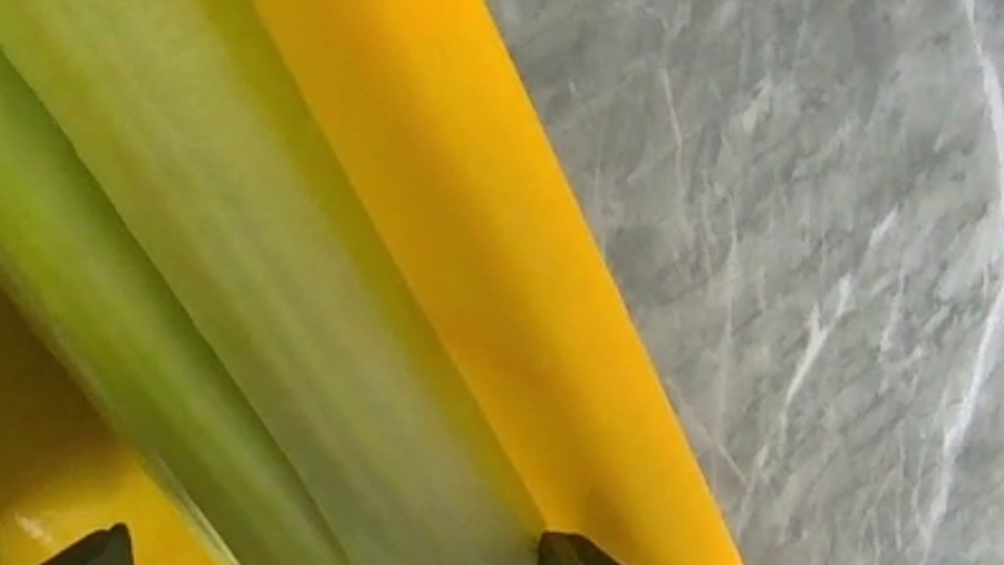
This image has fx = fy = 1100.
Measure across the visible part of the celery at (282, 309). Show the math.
True size ≈ 3.7 cm
Edges: (117, 428), (377, 241)
Size in the image = √((377 - 117)² + (428 - 241)²) = 320 px
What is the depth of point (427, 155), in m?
0.105
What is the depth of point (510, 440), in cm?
13.0
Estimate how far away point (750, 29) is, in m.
0.185
